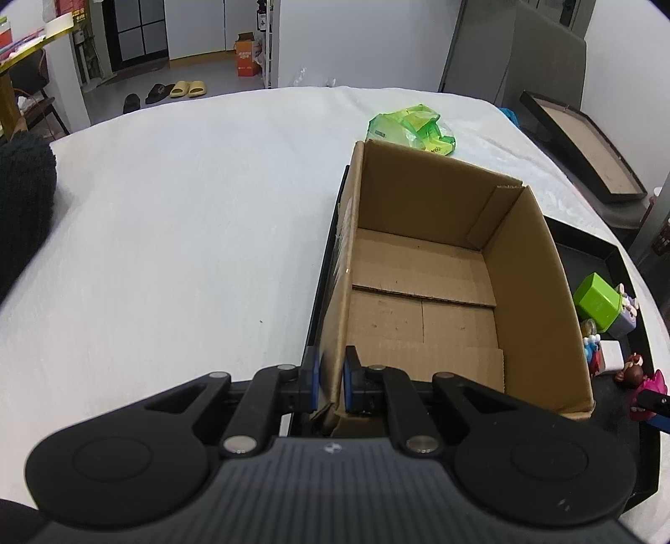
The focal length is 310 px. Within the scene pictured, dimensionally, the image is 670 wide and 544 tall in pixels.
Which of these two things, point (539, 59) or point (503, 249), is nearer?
point (503, 249)

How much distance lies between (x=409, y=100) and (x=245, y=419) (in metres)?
0.651

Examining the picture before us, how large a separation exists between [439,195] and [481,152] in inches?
11.98

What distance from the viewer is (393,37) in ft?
3.871

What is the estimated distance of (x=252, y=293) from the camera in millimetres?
258

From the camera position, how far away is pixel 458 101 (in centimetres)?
58.0

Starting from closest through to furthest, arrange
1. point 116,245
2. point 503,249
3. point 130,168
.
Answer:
1. point 503,249
2. point 116,245
3. point 130,168

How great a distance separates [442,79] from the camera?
4.680ft

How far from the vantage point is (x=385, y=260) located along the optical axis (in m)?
0.265

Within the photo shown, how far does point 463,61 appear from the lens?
1212 millimetres

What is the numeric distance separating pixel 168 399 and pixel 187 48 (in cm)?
280.1

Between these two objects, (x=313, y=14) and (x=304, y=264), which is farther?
(x=313, y=14)

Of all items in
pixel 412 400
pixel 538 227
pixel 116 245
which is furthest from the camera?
pixel 116 245

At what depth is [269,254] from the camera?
284 millimetres

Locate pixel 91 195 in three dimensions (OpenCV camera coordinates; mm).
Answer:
(-331, -115, 325)

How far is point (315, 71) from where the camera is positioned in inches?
49.87

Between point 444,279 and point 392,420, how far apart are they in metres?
0.209

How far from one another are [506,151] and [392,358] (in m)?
0.487

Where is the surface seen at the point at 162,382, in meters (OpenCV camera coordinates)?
(-0.131, 0.081, 0.206)

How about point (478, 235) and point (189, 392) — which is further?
point (478, 235)

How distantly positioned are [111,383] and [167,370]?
0.055 m

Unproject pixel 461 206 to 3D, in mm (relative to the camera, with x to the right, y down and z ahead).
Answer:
(114, -63, 250)

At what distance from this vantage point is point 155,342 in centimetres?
22.4
